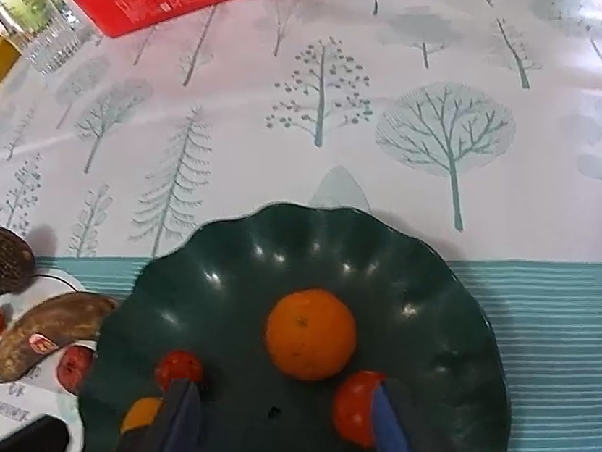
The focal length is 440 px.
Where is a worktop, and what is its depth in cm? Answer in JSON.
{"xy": [572, 153], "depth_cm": 24.3}
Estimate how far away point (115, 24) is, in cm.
46.3
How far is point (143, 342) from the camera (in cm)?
26.3
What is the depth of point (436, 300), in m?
0.21
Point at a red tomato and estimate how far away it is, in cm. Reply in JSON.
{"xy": [355, 406], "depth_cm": 19.6}
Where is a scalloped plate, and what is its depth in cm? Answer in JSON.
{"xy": [427, 282], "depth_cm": 21.8}
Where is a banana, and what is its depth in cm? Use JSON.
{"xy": [51, 333], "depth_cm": 27.9}
